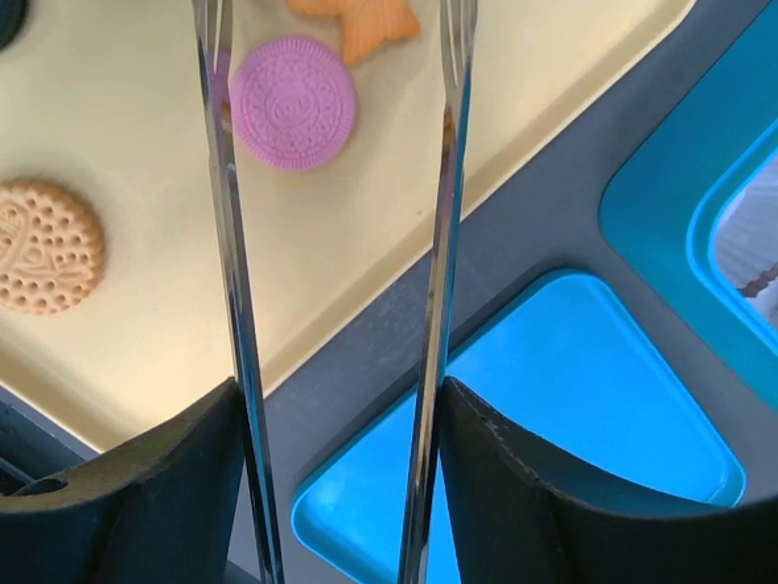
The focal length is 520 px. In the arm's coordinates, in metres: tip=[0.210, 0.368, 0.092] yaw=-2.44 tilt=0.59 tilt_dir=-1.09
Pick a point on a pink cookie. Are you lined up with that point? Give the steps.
Pink cookie: pixel (291, 103)
Going straight down, the gripper lands at: (319, 316)
Error right in the picture ≈ -0.010 m
Error up in the picture ≈ 0.082 m
Picture right, in the arm's axes = (cos(yaw), sin(yaw)) = (cos(-2.44), sin(-2.44)) = (-0.764, -0.645)
Picture up, in the arm's axes = (-sin(yaw), cos(yaw)) = (0.645, -0.764)
Move = error right × picture right + error up × picture up = -0.010 × (-0.764, -0.645) + 0.082 × (0.645, -0.764) = (0.061, -0.056) m
New position = tip + move = (0.210, 0.368) + (0.061, -0.056) = (0.271, 0.312) m
Distance to move = √(0.061² + (-0.056)²) = 0.083 m
Lined up (within 0.02 m)? 0.083 ≥ 0.02, so no
